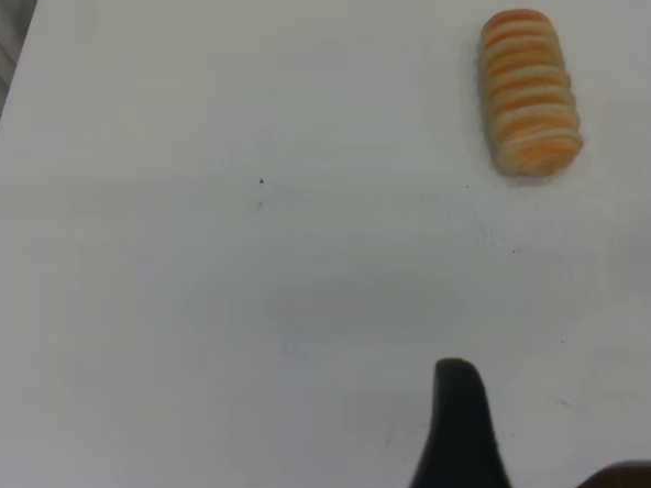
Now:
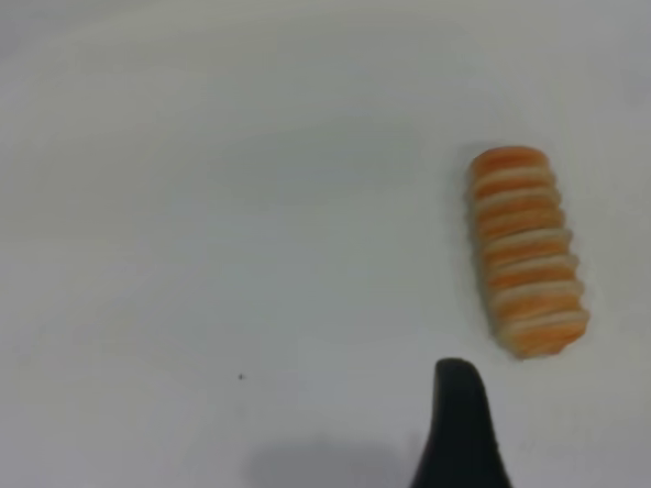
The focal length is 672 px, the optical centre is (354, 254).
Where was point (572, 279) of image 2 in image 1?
[569, 106]
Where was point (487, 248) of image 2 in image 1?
[492, 86]
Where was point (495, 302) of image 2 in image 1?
[496, 128]
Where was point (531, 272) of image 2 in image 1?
[531, 97]
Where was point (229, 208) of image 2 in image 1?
[261, 60]
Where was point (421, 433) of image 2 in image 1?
[422, 240]
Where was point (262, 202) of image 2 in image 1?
[291, 58]
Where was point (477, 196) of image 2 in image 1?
[486, 48]
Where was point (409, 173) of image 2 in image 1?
[426, 42]
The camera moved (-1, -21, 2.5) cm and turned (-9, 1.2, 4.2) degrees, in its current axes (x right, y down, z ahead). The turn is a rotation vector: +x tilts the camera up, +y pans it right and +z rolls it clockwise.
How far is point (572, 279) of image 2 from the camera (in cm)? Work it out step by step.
In image 1: (569, 106)
Lens distortion: small
Without the rotation = (569, 106) rotated by (9, -1.2, -4.2) degrees = (548, -24)
Shift in y = -24 − 279 = -303 px
Pixels from centre = -24 − 254 = -278 px
Depth = (focal length × move down − pixels from centre × move ahead) ÷ shift = (672 × (-21) − (-278) × 2.5) ÷ (-303) = (-14112 − (-695)) ÷ (-303) = -13417 ÷ (-303) = 44.3 cm
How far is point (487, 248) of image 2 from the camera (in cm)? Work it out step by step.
In image 1: (492, 86)
Lens distortion: small
Without the rotation = (492, 86) rotated by (9, -1.2, -4.2) degrees = (467, -41)
Shift in y = -41 − 248 = -289 px
Pixels from centre = -41 − 254 = -295 px
Depth = (focal length × move down − pixels from centre × move ahead) ÷ shift = (672 × (-21) − (-295) × 2.5) ÷ (-289) = (-14112 − (-737.5)) ÷ (-289) = -13374.5 ÷ (-289) = 46.3 cm
